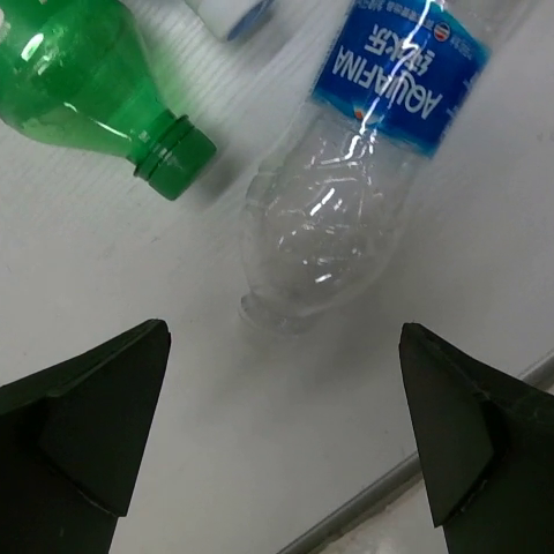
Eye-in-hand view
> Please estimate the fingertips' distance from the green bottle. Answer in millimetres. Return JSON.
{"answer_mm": 115}
